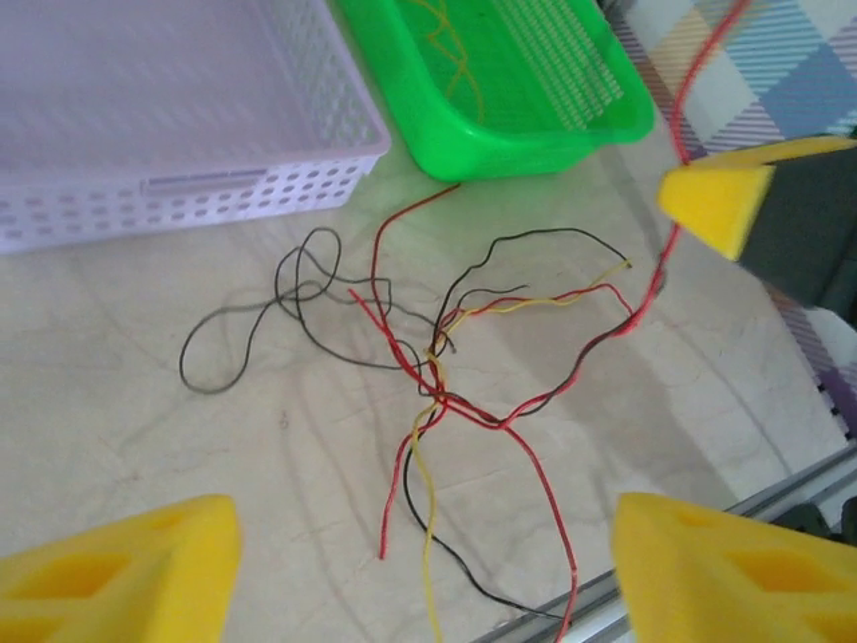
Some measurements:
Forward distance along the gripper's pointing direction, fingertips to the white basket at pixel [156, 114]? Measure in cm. Roughly 35.6 cm
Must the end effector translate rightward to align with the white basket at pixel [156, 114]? No
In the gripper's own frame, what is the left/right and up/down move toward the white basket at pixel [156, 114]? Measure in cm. Left by 20.0 cm, up by 4.1 cm
